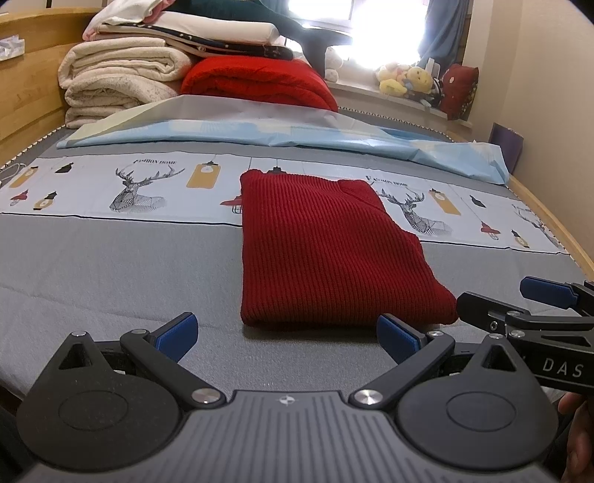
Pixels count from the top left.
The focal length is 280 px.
Query: Of the spot at column 416, row 194 and the spot at column 485, row 119, which is a longer way from the camera? Use a full sentence.
Result: Between the spot at column 485, row 119 and the spot at column 416, row 194, the one that lies farther from the camera is the spot at column 485, row 119.
Query: Estimate, in the real 3D scene, the distance from the spot at column 402, row 91 to the spot at column 485, row 119. Answer in centimeters. Round it. Use a full sentence.
Result: The vector from the spot at column 402, row 91 to the spot at column 485, row 119 has a length of 58cm.
Query: Depth to the spot at column 324, row 312, please. Answer in centimeters. Round it. Use a full sentence.
Result: The spot at column 324, row 312 has a depth from the camera of 28cm.
Query: The spot at column 402, row 372 is how far from the camera (centimeters)? Round it. Use a full sentence.
Result: The camera's distance to the spot at column 402, row 372 comes out to 7cm.
Query: Please tell me whether the spot at column 402, row 91 or the spot at column 375, row 223 is farther from the camera. Use a full sentence.
Result: Ranking the spot at column 402, row 91 and the spot at column 375, row 223 by depth, the farther comes out as the spot at column 402, row 91.
Query: I'd like to know the distance between the spot at column 375, row 223 and the spot at column 402, row 372. Answer in centimeters. Round it. Use a full sentence.
Result: The estimated distance from the spot at column 402, row 372 to the spot at column 375, row 223 is 30cm.
Query: How far are the spot at column 416, row 194 and the spot at column 273, row 356 from each other (centimeters)? Round it. Use a full sentence.
Result: The segment joining the spot at column 416, row 194 and the spot at column 273, row 356 has a length of 57cm.
